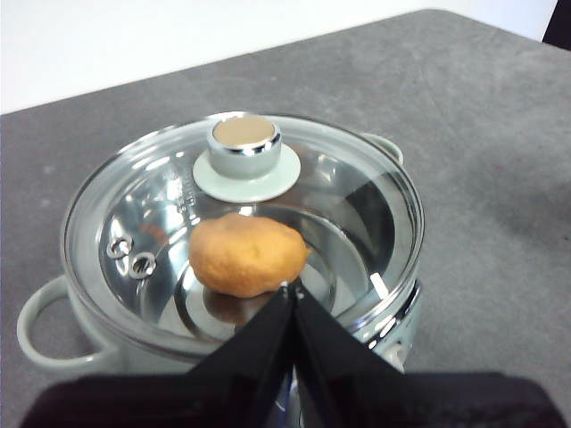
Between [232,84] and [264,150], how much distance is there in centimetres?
52.8

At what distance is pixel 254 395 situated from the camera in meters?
0.07

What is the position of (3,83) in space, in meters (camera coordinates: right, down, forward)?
(-0.440, -0.200, 0.616)

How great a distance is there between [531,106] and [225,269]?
2.035 feet

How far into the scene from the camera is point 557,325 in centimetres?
36.5

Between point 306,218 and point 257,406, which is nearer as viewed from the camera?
point 257,406

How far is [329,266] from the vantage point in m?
0.35

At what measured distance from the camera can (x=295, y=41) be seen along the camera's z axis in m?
0.86

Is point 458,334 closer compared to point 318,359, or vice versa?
point 318,359

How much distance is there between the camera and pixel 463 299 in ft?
1.26

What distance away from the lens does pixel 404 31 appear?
0.90 meters

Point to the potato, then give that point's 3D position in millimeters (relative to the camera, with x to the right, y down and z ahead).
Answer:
(247, 255), at (-27, 25, 245)

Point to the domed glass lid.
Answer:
[241,215]

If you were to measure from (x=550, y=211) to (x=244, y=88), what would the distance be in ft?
1.64

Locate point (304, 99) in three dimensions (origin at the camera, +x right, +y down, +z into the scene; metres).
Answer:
(0.021, -0.193, 0.678)

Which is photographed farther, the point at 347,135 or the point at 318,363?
the point at 347,135

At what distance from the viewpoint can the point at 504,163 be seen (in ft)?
1.78

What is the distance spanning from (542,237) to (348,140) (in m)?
0.27

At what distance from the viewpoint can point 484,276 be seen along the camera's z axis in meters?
0.41
